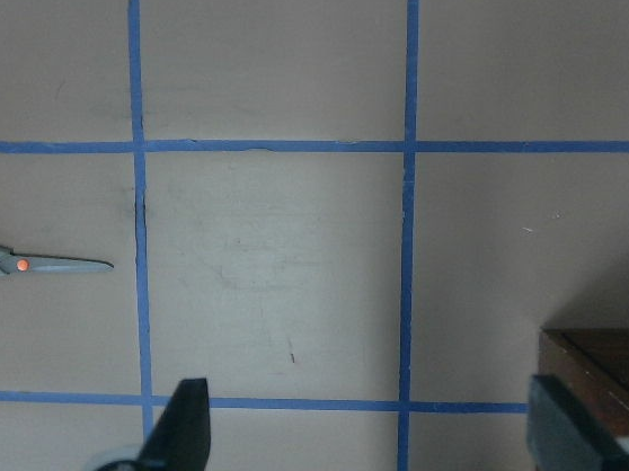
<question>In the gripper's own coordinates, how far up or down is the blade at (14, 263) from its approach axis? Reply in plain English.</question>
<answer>In gripper coordinates, the vertical correction needed to align with the blade at (14, 263) is 32 millimetres down.</answer>
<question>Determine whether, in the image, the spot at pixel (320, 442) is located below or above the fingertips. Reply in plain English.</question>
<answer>The spot at pixel (320, 442) appears below the fingertips in the image.</answer>
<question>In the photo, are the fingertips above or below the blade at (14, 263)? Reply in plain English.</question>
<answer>In the photo, the fingertips are below the blade at (14, 263).</answer>
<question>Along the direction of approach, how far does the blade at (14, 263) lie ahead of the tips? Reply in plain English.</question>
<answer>The gripper's remaining advance to be level with the blade at (14, 263) is 317 millimetres.</answer>
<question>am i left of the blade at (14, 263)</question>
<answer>no</answer>
